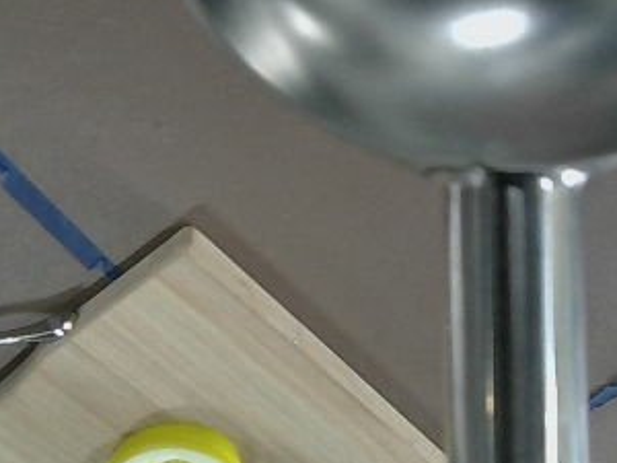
Distance of the surface at 463,196 from the lens (inches)? No need to be exact.
Approximately 4 inches.

distance camera the surface at 27,319
[inches] No need to be exact.
Approximately 16 inches.

Tell me how much more distant the surface at 19,46 is than the surface at 325,46. [inches] No need to be exact.
Approximately 9 inches.

Quick one: depth of the surface at 249,373 (inches)? No need to be exact.
Approximately 16 inches.

Tell me the distance from the viewpoint to the surface at 387,126. [inches] No need to be exact.
Approximately 5 inches.

depth from camera for the surface at 517,42
[inches] No need to be exact.
Approximately 5 inches.

how far is the surface at 27,319 from the surface at 387,126 in real life
[inches] No need to be exact.
Approximately 13 inches.

